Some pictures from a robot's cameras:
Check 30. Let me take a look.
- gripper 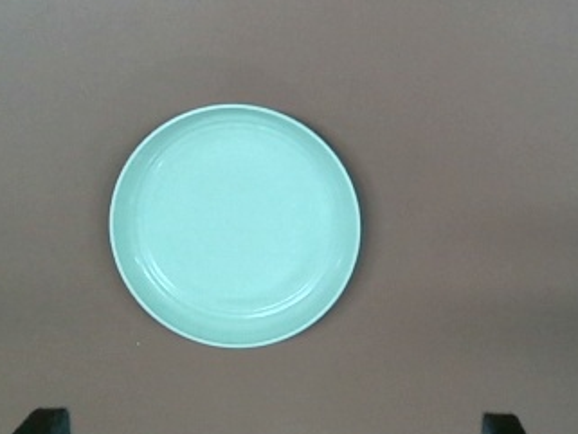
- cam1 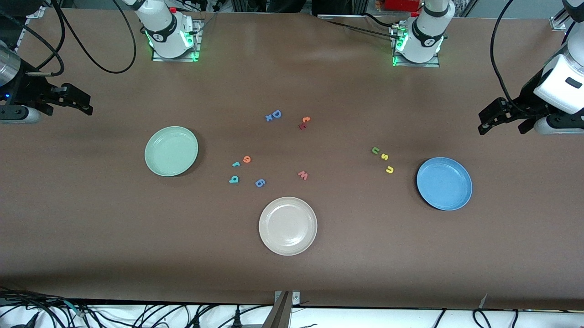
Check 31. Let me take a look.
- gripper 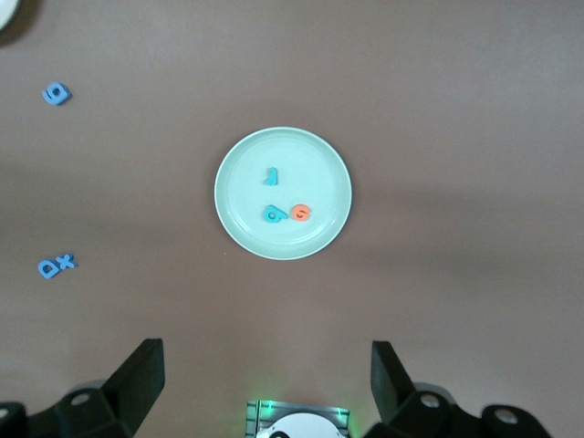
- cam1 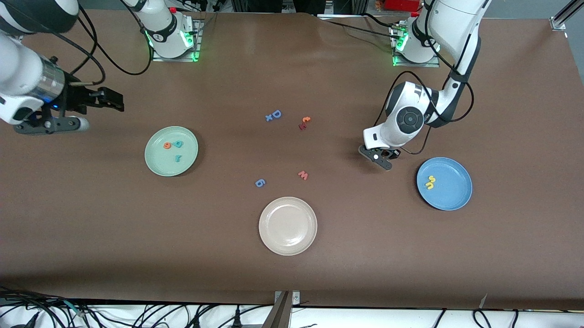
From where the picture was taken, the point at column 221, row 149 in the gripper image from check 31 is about fifty-two centimetres away.
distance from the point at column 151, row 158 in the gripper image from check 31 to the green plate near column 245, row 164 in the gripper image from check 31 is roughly fourteen centimetres
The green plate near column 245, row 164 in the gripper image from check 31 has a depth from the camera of fifty-two centimetres.
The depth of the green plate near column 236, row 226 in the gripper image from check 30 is fifty-eight centimetres.
